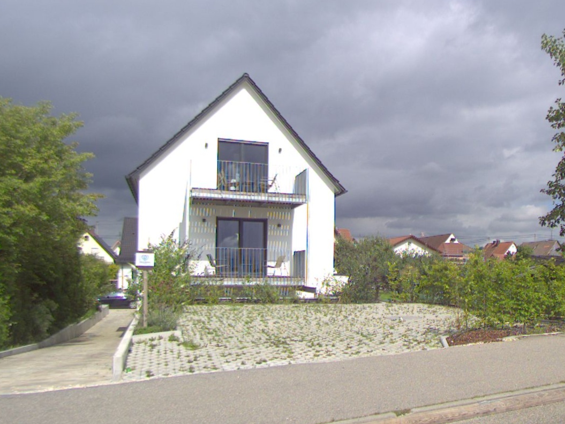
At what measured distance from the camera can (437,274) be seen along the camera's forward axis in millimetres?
16953

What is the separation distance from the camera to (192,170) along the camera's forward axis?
2074 centimetres

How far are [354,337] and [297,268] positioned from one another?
1121 centimetres

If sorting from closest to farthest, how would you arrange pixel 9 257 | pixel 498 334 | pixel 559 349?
1. pixel 559 349
2. pixel 498 334
3. pixel 9 257

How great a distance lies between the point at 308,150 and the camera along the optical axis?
2142 cm

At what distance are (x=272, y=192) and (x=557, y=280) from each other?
35.6 ft

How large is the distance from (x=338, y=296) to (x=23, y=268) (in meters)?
10.6

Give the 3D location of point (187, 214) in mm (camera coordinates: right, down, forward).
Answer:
(-3472, 136, 20522)

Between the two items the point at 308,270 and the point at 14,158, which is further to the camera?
the point at 308,270

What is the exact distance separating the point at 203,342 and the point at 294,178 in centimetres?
1315

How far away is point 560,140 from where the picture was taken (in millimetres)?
13681

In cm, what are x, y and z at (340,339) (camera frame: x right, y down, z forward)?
(96, 201, 854)

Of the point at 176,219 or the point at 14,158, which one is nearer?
the point at 14,158

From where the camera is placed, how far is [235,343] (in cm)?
804

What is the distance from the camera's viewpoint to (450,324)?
10.5 meters

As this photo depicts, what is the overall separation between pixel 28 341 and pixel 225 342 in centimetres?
1166

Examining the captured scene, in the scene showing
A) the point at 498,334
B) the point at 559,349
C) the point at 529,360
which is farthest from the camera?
the point at 498,334

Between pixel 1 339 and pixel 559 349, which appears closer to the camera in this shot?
pixel 559 349

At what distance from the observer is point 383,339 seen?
28.6 ft

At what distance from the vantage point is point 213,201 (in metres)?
20.7

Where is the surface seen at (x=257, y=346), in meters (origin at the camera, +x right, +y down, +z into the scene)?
(-0.37, 1.97, 8.09)

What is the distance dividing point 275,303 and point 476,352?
8.61m

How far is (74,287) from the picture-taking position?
27923mm
